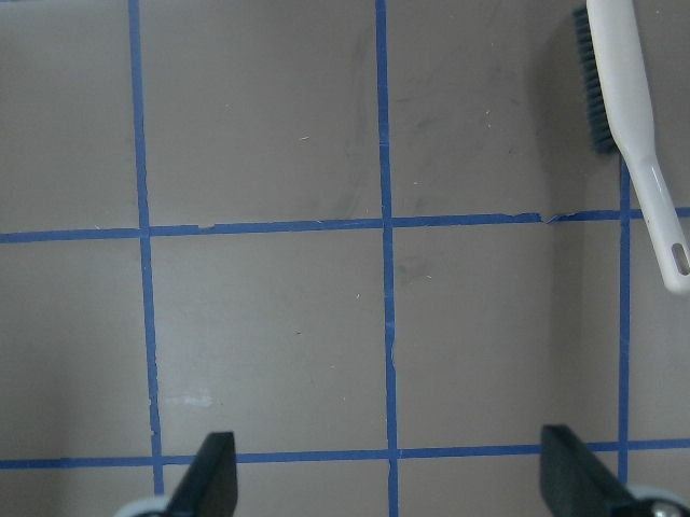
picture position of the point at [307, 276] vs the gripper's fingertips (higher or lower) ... higher
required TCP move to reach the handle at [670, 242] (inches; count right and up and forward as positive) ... [10.1, 1.8, 10.5]
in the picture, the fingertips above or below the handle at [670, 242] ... below
